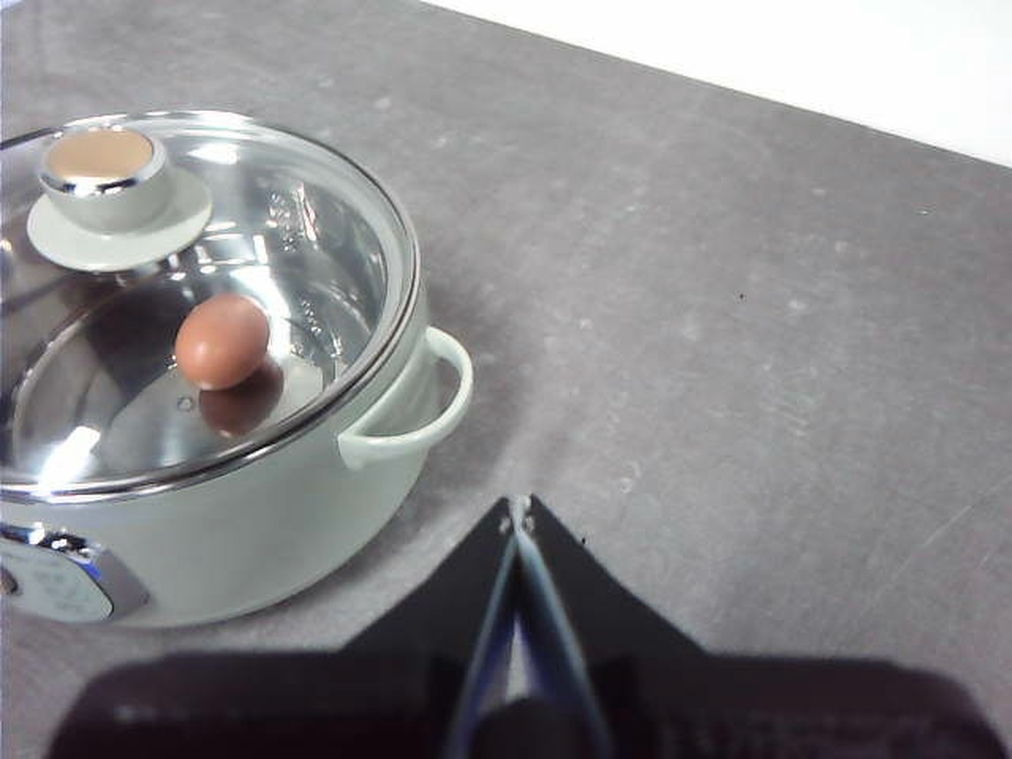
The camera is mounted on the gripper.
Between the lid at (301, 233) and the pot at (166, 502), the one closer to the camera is the pot.
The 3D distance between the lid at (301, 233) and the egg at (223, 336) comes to 75mm.
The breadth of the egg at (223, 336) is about 50mm.
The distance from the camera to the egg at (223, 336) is 364mm.
